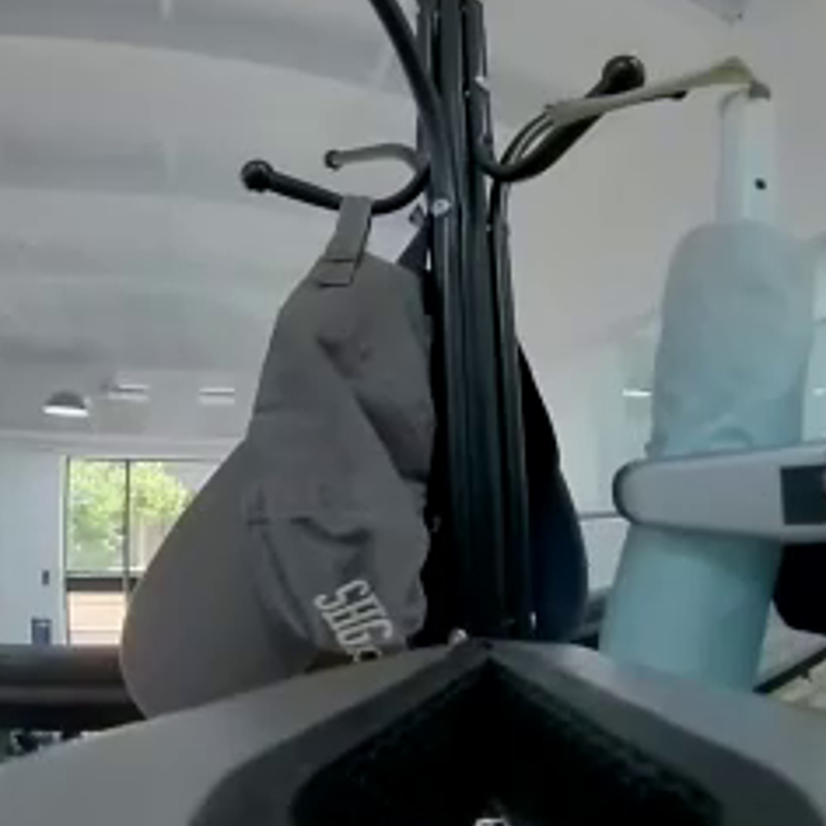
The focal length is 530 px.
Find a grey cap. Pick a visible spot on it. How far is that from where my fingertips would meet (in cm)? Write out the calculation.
Where the fingertips would meet: at (522, 620), depth ≈ 11.0 cm
Grey cap: at (295, 561), depth ≈ 20.2 cm
Forward = object depth - fingertip depth = 20.2 - 11.0 = 9.2 cm
Right of the fingertips ≈ -8.6 cm
Down from the fingertips ≈ 2.2 cm
Total distance = sqrt(forward^2 + right^2 + down^2) = sqrt(9.2^2 + (-8.6)^2 + 2.2^2) = 12.8 cm
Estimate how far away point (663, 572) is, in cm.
19.4
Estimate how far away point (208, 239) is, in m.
4.586
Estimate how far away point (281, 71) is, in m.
3.008
